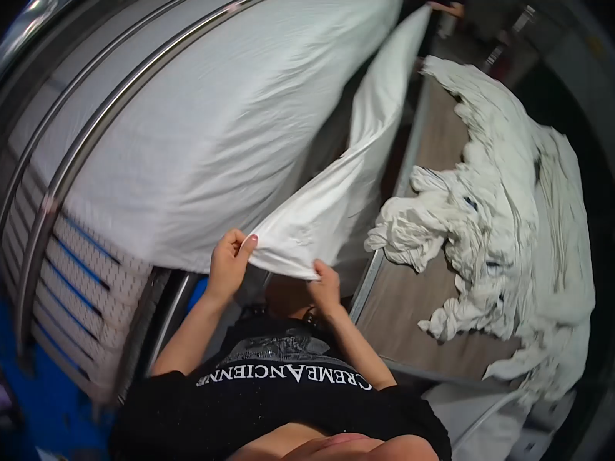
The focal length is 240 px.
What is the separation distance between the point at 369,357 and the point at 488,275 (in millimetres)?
744

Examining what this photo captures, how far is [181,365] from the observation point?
0.294 meters

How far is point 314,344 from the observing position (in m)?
0.414

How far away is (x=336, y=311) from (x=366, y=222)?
3.753 feet

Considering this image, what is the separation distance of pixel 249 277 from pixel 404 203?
95.8 cm

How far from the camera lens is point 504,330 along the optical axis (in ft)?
2.721

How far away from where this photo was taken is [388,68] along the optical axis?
2.822 feet

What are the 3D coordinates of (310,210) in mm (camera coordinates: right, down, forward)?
(6, -42, 486)

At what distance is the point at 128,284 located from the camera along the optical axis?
0.391 meters

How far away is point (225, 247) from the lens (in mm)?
358

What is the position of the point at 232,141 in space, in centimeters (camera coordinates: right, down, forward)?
(-18.1, -21.7, 52.8)

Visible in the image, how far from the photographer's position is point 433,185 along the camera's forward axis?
93.3cm

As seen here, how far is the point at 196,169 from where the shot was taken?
46.3cm

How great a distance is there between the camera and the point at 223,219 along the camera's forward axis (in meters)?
0.635

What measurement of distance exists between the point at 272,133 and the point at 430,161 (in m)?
0.806

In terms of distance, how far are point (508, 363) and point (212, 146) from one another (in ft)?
5.490

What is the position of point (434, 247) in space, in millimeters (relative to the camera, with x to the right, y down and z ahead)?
(512, 66, 861)

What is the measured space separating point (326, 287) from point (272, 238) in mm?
159
